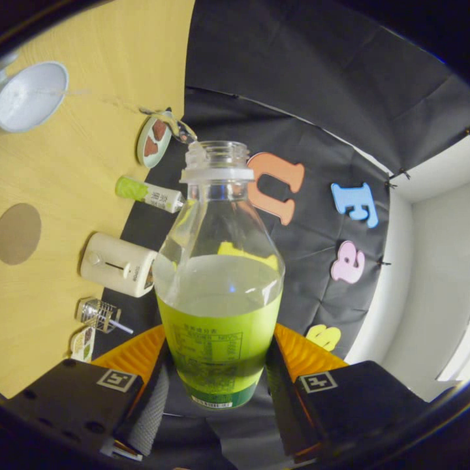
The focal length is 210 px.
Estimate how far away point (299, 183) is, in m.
0.897
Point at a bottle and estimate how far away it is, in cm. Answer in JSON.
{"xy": [219, 265], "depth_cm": 8.5}
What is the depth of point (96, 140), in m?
0.332
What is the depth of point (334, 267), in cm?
92.0
